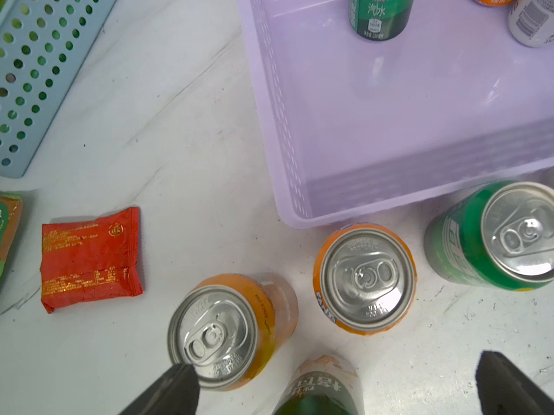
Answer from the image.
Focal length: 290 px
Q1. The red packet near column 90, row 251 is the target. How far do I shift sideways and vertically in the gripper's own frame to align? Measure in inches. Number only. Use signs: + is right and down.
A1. [-8.6, 2.9]

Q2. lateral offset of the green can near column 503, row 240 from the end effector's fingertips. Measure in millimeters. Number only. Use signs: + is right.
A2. 104

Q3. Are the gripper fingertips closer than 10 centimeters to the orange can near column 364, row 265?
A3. yes

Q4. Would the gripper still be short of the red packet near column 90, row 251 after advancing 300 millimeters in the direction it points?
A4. no

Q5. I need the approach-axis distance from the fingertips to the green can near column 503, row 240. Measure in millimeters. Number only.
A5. 78

